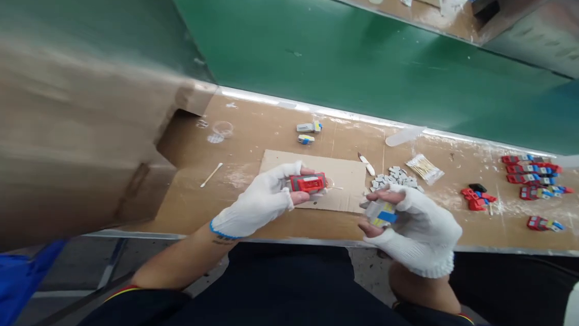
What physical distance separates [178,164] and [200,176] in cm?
5.5

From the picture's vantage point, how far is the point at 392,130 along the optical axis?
412 mm

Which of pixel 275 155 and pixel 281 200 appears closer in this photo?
pixel 281 200

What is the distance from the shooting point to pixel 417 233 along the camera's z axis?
0.461 feet

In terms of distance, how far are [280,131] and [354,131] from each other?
0.19 meters

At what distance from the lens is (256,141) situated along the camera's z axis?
374 millimetres

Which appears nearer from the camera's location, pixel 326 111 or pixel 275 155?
pixel 275 155

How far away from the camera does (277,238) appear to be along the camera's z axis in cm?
31.9

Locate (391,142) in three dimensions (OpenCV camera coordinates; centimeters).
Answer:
(27.1, -7.3, 39.7)

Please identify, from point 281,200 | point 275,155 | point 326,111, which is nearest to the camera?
point 281,200

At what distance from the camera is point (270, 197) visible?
0.20 meters

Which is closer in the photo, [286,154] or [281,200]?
[281,200]

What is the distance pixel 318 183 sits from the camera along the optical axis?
20.9 centimetres

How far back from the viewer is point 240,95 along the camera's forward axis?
413 millimetres

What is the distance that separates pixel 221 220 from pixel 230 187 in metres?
0.13

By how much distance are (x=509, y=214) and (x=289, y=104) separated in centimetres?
74.4

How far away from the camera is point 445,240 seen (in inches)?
5.02

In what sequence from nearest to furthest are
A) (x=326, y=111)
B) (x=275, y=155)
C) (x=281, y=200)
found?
(x=281, y=200), (x=275, y=155), (x=326, y=111)

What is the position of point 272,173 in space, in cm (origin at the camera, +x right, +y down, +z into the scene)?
(-2.2, 2.0, 22.4)

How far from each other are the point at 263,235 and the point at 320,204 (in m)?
0.14

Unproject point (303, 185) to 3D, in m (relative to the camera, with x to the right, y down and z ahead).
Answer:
(0.019, 0.039, 0.206)

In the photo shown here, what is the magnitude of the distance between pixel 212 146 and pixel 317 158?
22.8 cm

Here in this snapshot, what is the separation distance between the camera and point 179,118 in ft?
1.25
